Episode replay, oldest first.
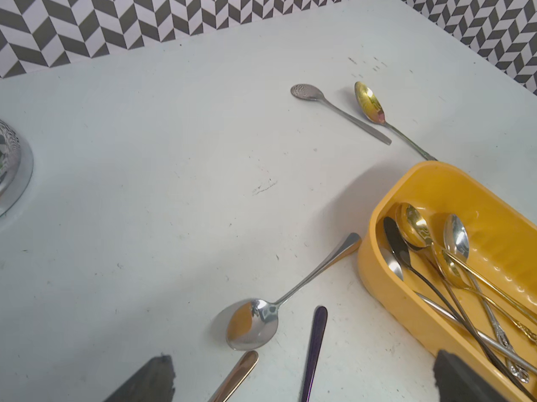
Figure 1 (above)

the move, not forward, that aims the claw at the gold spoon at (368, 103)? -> 119 millimeters right, then 16 millimeters up
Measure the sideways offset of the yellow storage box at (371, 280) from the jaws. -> 75 millimeters right
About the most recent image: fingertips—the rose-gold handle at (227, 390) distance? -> 169 millimeters
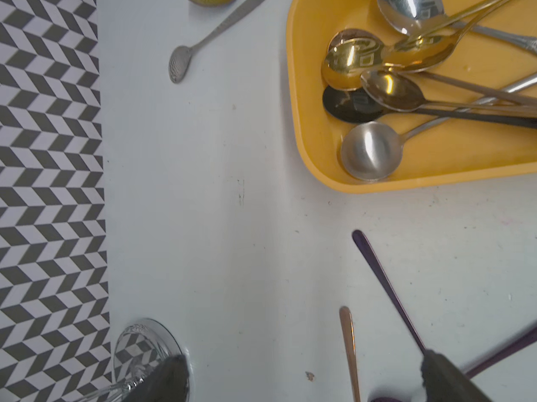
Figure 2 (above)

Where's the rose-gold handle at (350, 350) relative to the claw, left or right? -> right
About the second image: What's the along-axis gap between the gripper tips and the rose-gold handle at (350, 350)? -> 130 millimeters
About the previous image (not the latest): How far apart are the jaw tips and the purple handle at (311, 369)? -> 173 millimeters
